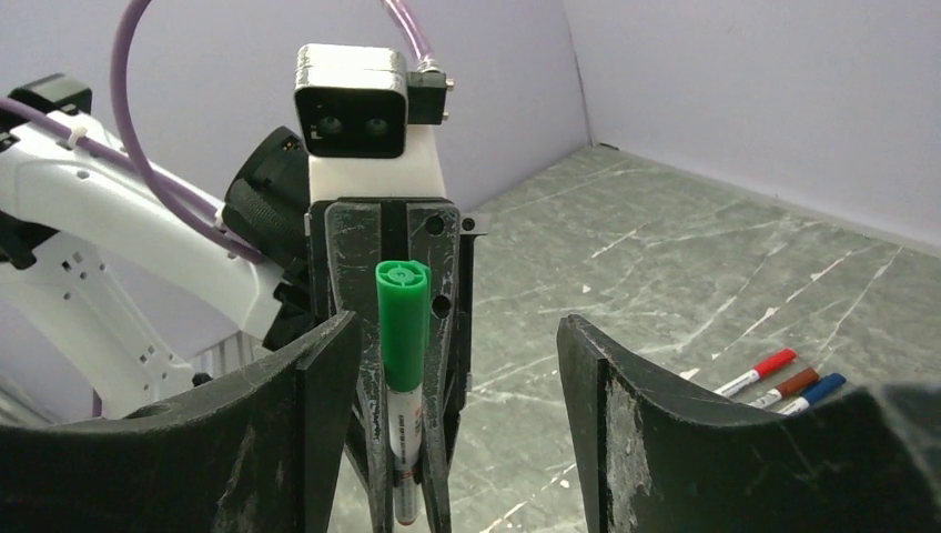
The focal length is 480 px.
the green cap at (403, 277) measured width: 1.2 cm
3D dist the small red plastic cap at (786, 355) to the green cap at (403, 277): 46.5 cm
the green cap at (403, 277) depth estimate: 11.1 cm
